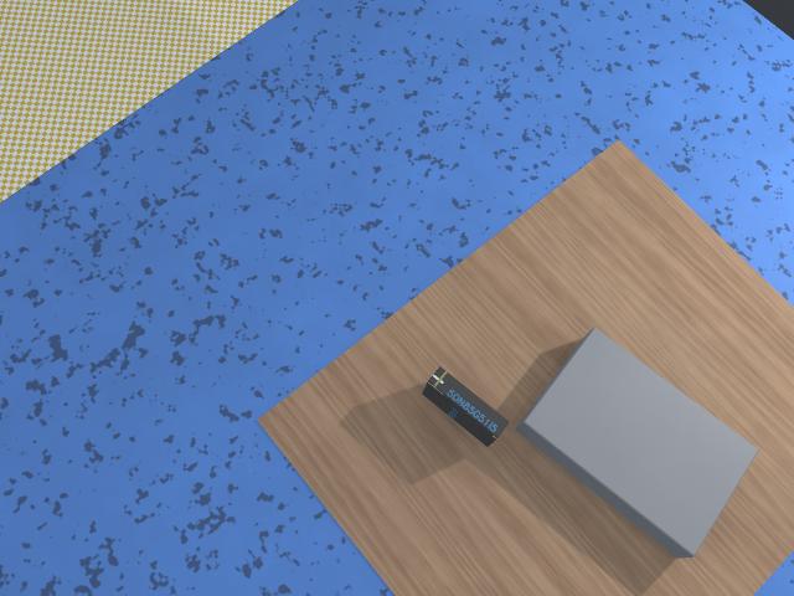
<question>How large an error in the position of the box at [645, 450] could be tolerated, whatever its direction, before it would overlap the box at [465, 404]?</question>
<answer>About 10 mm</answer>
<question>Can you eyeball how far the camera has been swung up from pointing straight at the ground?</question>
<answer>About 21°</answer>
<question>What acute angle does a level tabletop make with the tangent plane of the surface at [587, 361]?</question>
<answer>About 0°</answer>
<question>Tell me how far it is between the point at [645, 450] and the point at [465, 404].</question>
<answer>About 117 mm</answer>
